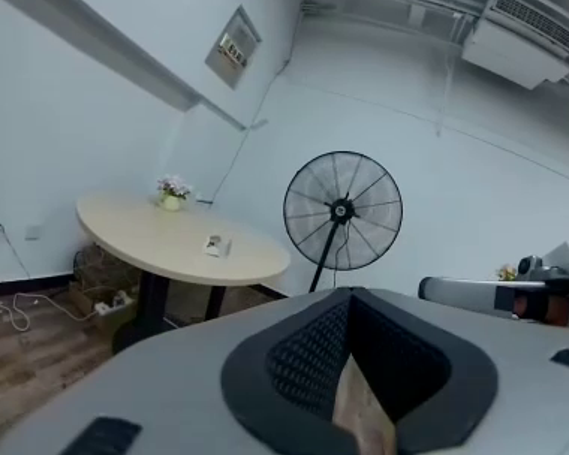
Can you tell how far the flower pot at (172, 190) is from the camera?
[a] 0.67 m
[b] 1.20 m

b

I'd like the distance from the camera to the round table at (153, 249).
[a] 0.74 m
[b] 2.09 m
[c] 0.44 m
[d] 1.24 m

a

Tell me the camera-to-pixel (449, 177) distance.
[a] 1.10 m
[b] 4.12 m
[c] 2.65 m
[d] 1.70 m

d

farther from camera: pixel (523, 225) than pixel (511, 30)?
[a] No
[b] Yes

b

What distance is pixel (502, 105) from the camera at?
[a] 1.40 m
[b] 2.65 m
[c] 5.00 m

a

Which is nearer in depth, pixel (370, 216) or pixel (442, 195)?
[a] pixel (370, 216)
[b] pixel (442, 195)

a

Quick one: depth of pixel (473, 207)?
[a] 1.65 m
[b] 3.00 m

a

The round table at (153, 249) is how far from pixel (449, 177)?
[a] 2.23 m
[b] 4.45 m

a

